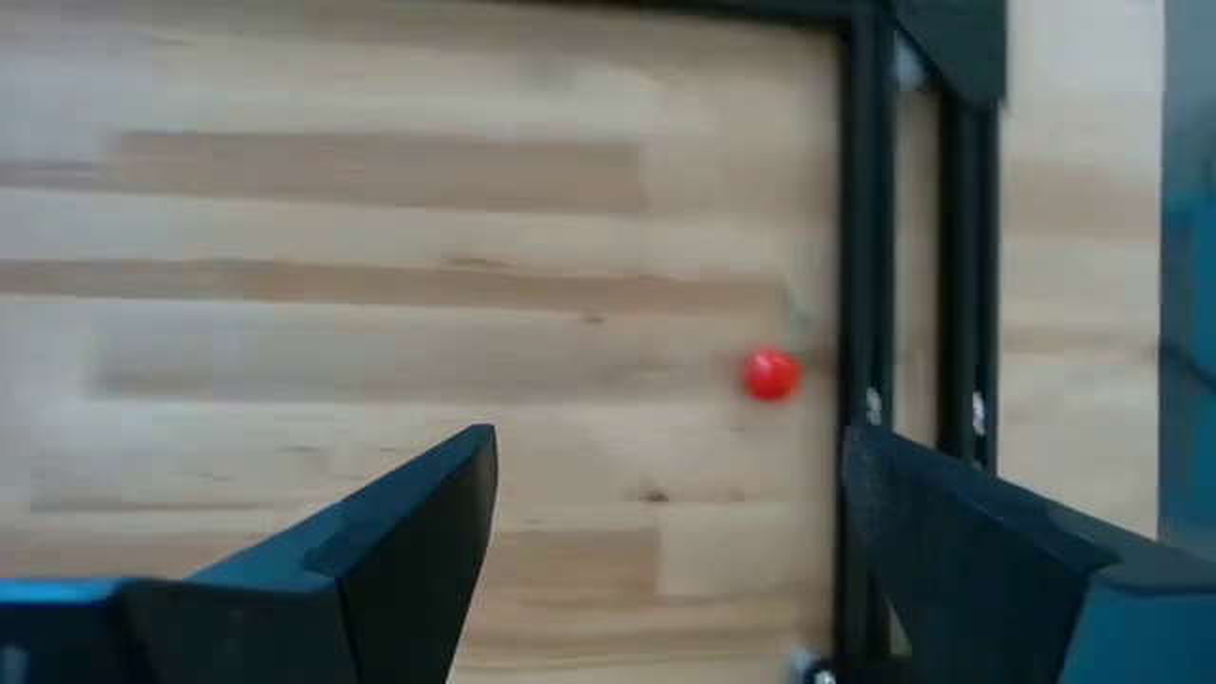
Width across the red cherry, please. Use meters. 0.028 metres
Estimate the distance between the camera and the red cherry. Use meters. 0.302 metres
